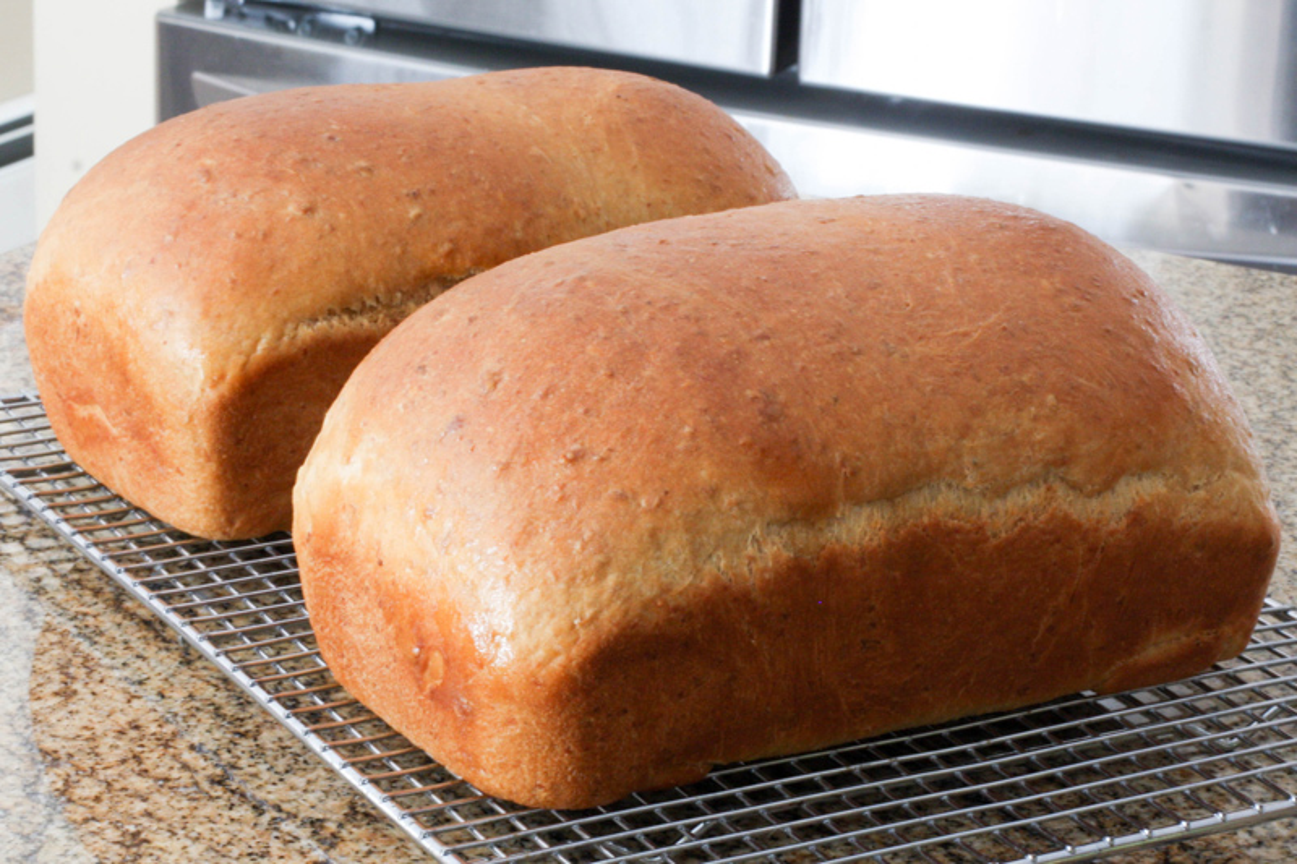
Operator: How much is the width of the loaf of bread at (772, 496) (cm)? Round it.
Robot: 12
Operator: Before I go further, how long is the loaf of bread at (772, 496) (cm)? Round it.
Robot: 22
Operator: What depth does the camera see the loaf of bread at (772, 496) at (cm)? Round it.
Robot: 50
